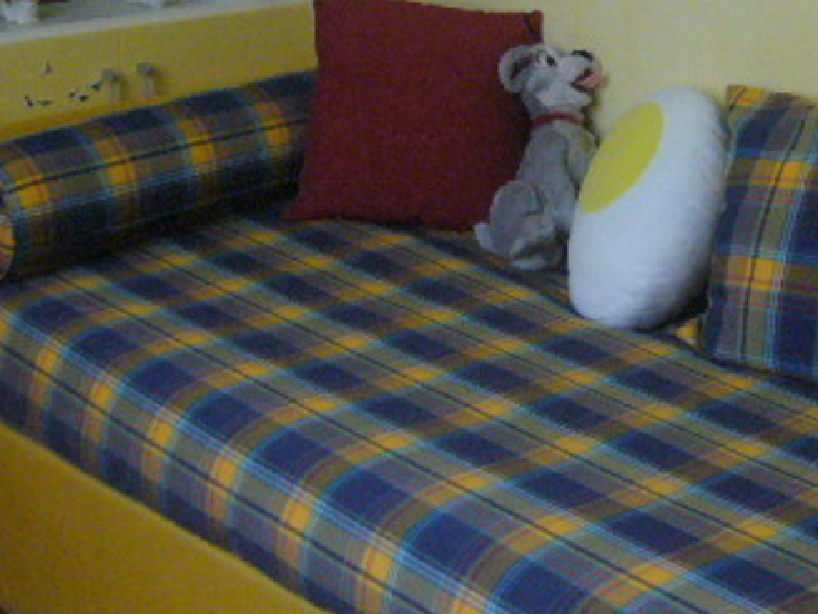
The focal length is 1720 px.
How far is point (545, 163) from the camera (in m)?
2.68
